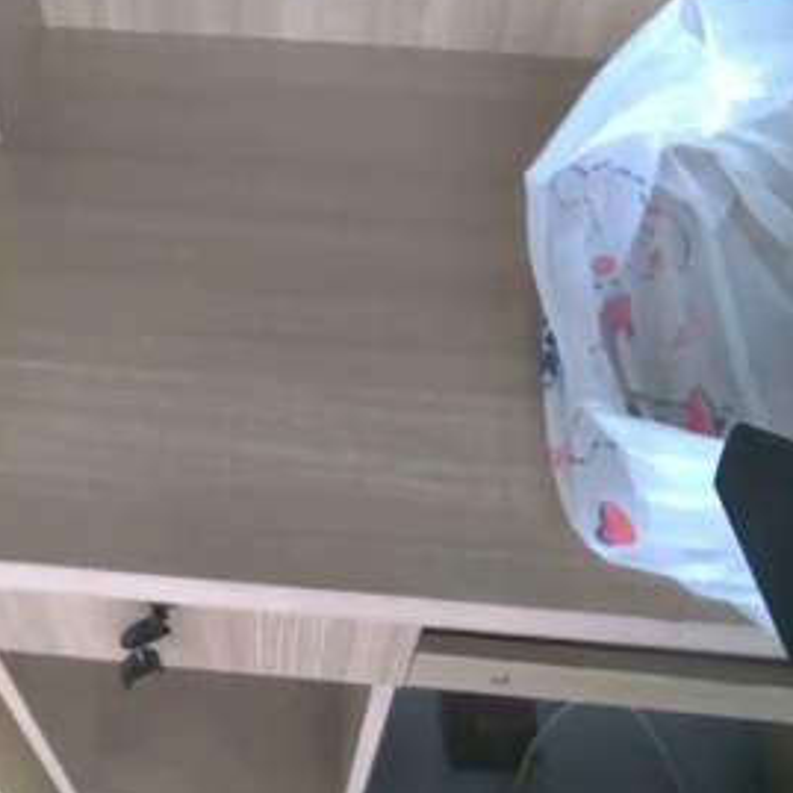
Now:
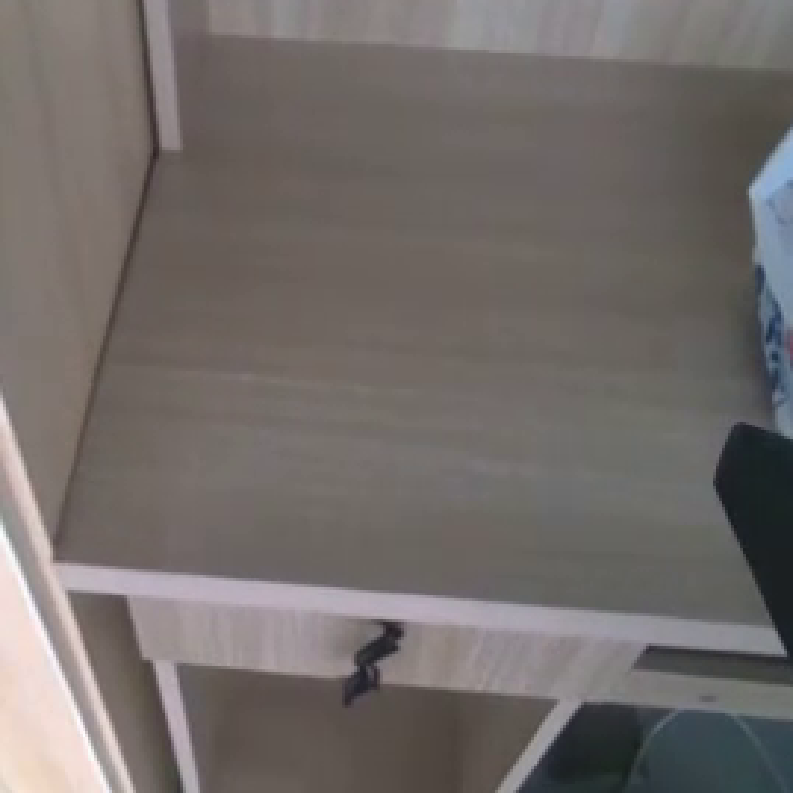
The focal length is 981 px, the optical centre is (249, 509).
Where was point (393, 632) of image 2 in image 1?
[159, 613]
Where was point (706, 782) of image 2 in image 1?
[598, 772]
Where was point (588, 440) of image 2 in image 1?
[363, 423]
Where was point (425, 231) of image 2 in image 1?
[232, 218]
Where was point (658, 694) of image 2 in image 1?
[454, 677]
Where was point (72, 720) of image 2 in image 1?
out of view
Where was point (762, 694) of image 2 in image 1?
[554, 675]
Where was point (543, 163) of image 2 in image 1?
[361, 151]
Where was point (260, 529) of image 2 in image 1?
[24, 511]
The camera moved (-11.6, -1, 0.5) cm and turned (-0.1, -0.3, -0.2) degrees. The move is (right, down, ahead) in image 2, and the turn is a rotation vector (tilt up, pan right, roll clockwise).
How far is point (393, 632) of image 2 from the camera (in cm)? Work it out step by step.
Same point in image 1: (159, 613)
Lens distortion: small
With the camera's turn undone = (159, 613) rotated by (0.1, 0.3, 0.2) degrees = (164, 611)
Parallax in x = 164 - 393 = -229 px
Pixels from centre = 164 - 249 = -85 px
Depth = (focal length * move right - pixels from centre * move ahead) / parallax = (981 * (-11.6) - (-85) * 0.5) / (-229) = (-11379.6 - (-42.5)) / (-229) = -11337.1 / (-229) = 49.5 cm
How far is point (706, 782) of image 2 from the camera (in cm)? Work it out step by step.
Same point in image 1: (598, 772)
Lens distortion: small
With the camera's turn undone = (598, 772) rotated by (0.1, 0.3, 0.2) degrees = (603, 772)
Parallax in x = 603 - 706 = -103 px
Pixels from centre = 603 - 249 = 354 px
Depth = (focal length * move right - pixels from centre * move ahead) / parallax = (981 * (-11.6) - 354 * 0.5) / (-103) = (-11379.6 - 177) / (-103) = -11556.6 / (-103) = 112.2 cm
